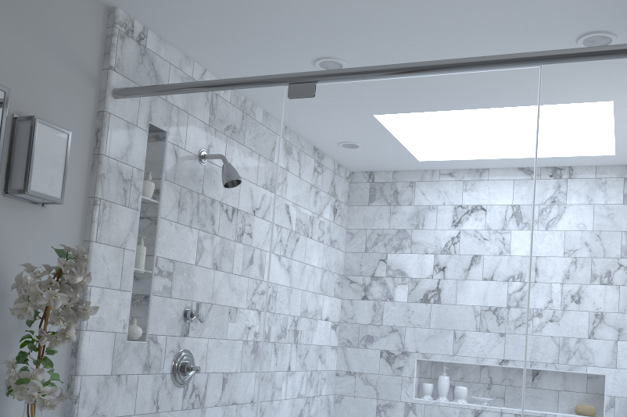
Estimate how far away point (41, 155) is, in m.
2.225
